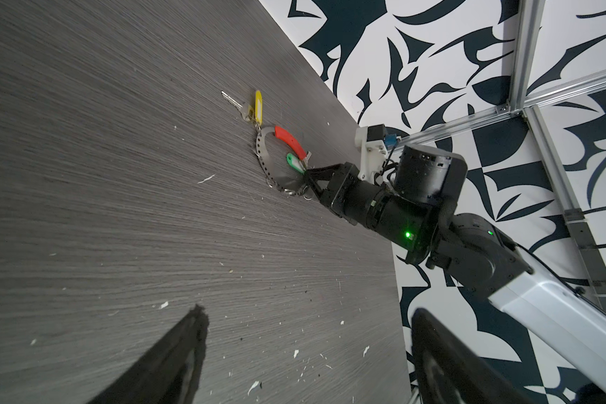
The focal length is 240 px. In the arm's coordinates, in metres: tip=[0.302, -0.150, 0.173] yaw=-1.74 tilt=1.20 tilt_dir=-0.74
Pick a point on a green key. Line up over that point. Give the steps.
Green key: at (293, 161)
Where the gripper would land: (130, 317)
Error right in the picture ≈ 0.182 m
Error up in the picture ≈ 0.214 m
Picture right, in the arm's axes = (cos(yaw), sin(yaw)) = (cos(-1.74), sin(-1.74)) = (-0.168, -0.986)
Picture up, in the arm's axes = (-sin(yaw), cos(yaw)) = (0.986, -0.168)
Move = error right · picture right + error up · picture up = 0.182 · (-0.168, -0.986) + 0.214 · (0.986, -0.168) = (0.180, -0.215) m
New position = tip + move = (0.302, -0.150) + (0.180, -0.215) = (0.482, -0.365) m
Length of the move = √(0.180² + (-0.215)²) = 0.280 m
Lined up already (within 0.02 m)? 0.280 ≥ 0.02, so no
